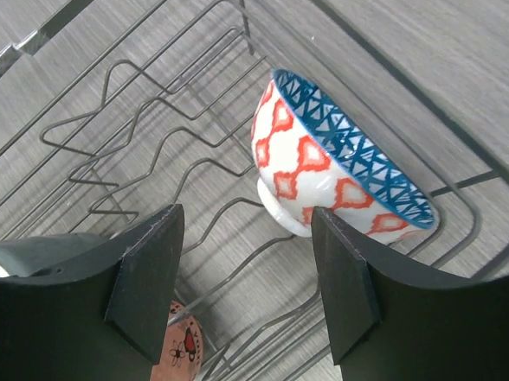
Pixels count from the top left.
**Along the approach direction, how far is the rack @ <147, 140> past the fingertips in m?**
0.136 metres

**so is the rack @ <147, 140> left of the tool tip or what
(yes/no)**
yes

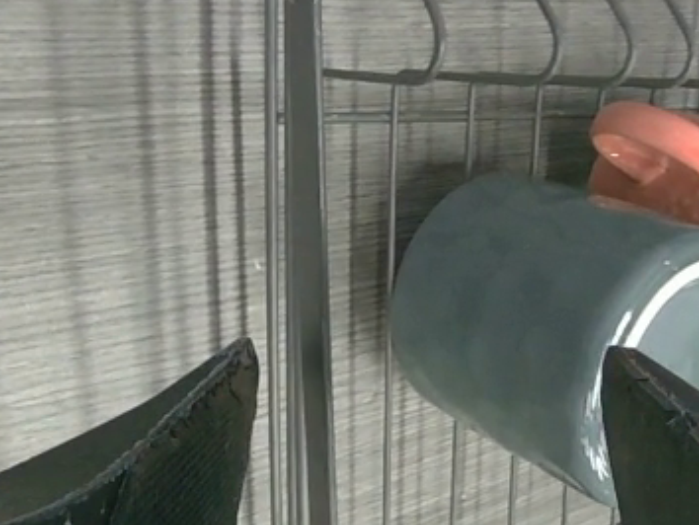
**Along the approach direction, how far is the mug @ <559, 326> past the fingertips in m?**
0.032 metres

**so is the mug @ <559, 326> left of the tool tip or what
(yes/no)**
no

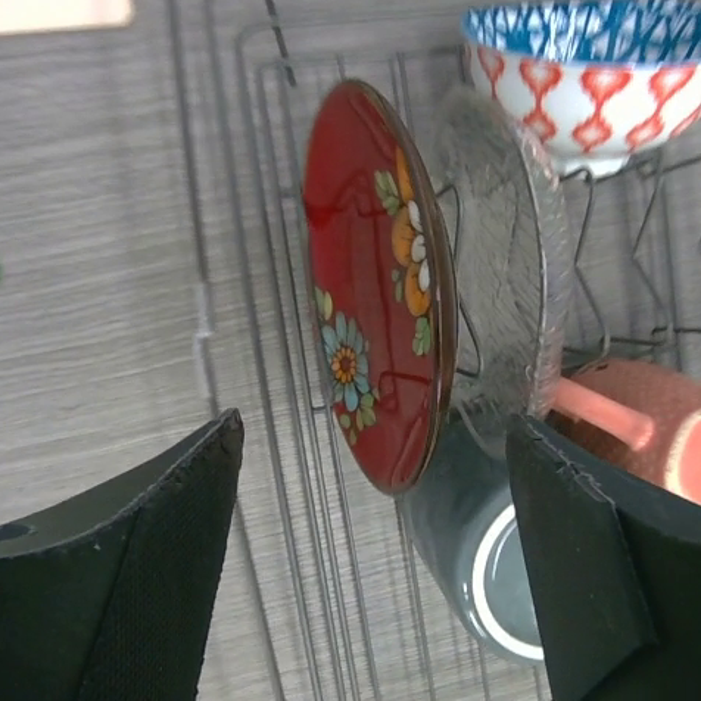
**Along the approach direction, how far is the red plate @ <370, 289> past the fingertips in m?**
0.090 metres

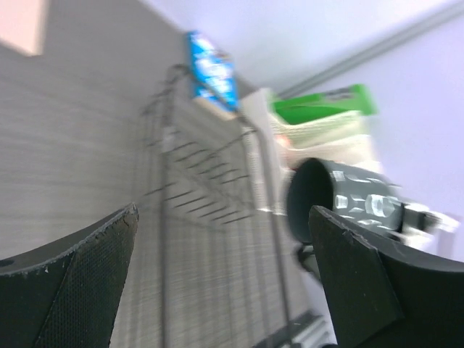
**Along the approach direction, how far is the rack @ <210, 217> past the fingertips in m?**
0.196 metres

